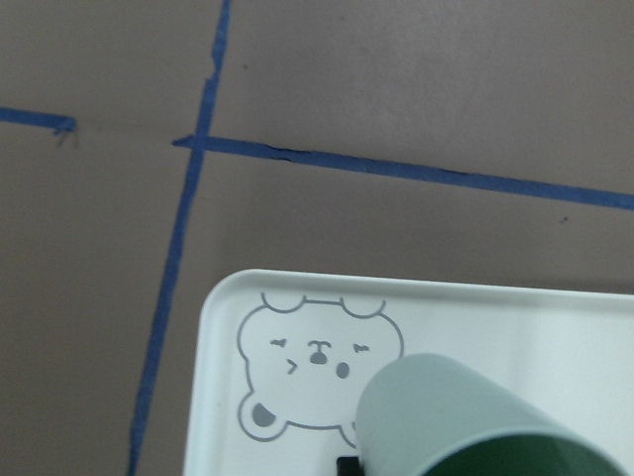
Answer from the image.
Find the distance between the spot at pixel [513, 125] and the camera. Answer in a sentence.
The range from the camera to the spot at pixel [513, 125] is 298 millimetres.
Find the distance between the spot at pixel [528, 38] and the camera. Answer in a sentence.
The range from the camera to the spot at pixel [528, 38] is 305 millimetres.
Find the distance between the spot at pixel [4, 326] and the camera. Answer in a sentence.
The range from the camera to the spot at pixel [4, 326] is 297 millimetres.
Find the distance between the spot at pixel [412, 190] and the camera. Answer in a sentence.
The range from the camera to the spot at pixel [412, 190] is 295 millimetres.
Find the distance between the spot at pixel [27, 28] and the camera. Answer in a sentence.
The range from the camera to the spot at pixel [27, 28] is 321 millimetres.
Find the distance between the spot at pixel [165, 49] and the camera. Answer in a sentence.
The range from the camera to the spot at pixel [165, 49] is 314 millimetres.
